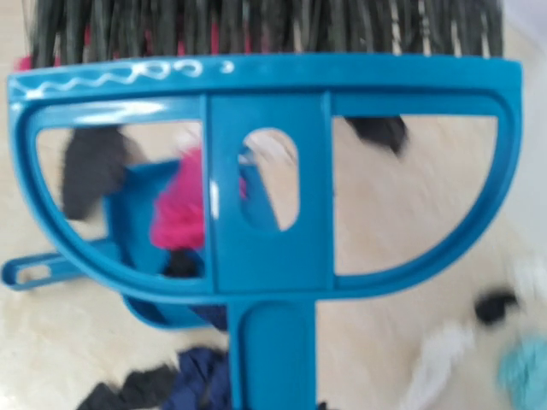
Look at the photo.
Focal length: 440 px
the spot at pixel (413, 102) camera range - 80 millimeters.
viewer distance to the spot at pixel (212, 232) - 81 millimeters.
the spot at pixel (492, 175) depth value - 84 millimeters.
